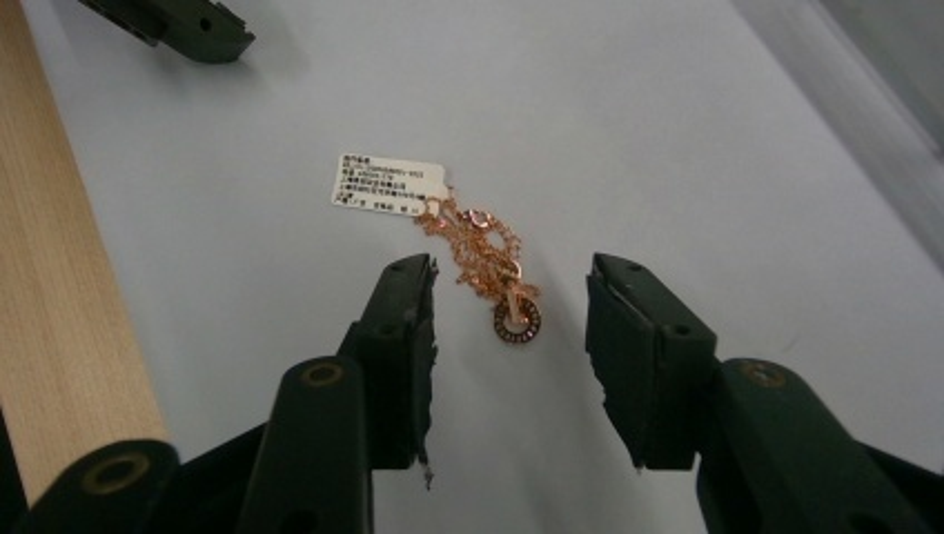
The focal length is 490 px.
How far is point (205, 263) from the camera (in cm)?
13.1
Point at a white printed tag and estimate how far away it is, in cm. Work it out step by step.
Pixel: (381, 183)
Edge pixels: (336, 179), (449, 193)
Span in pixels = √((449 − 336)² + (193 − 179)²) = 114 px
True span ≈ 3.2 cm
Distance from the camera = focal length × true span ÷ span in pixels = 490 × 3.2 ÷ 114 = 13.8 cm
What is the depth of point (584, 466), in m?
0.119
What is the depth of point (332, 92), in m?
0.140
